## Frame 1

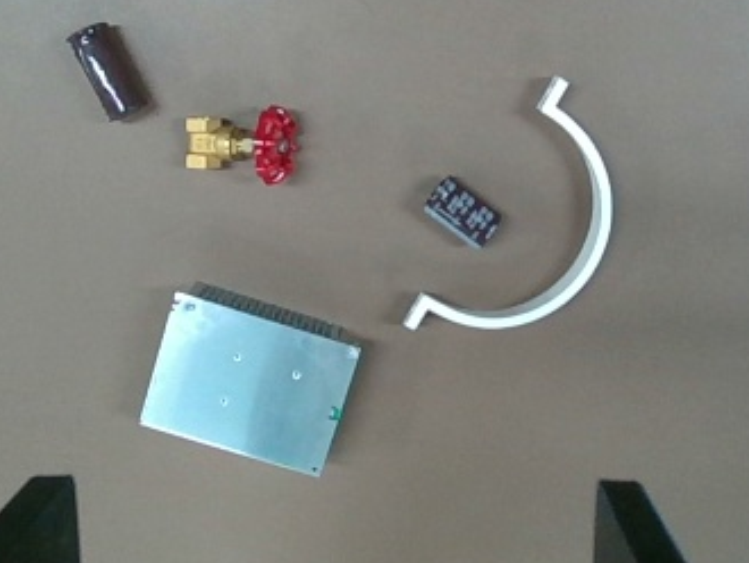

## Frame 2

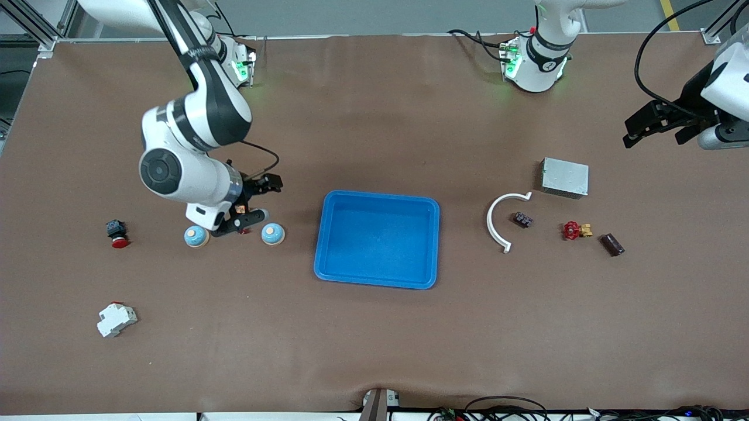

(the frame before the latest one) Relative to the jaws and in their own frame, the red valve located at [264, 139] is 7.2 cm left, 6.3 cm up and 40.9 cm forward.
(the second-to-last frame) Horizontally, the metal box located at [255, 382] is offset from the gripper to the left.
